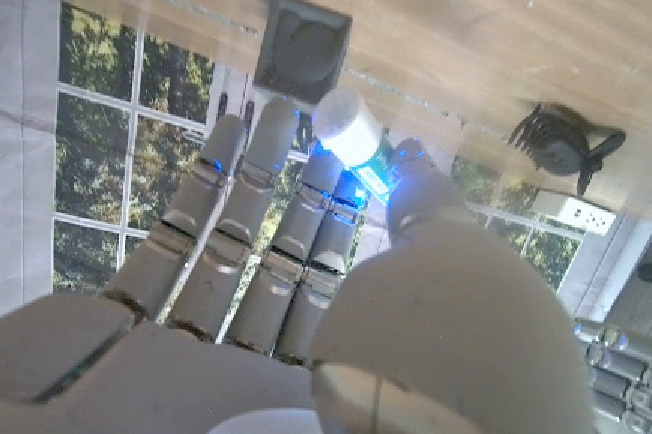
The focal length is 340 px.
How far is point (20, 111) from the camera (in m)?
0.53
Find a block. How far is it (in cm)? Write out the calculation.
Location: (304, 48)
Edge pixels: (263, 39), (342, 64)
Span in pixels = √((342 − 263)² + (64 − 39)²) = 83 px
Actual span ≈ 5.4 cm
Distance = focal length × actual span ÷ span in pixels = 340 × 5.4 ÷ 83 = 22.1 cm
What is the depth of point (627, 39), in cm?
14.3
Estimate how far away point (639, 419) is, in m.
0.30
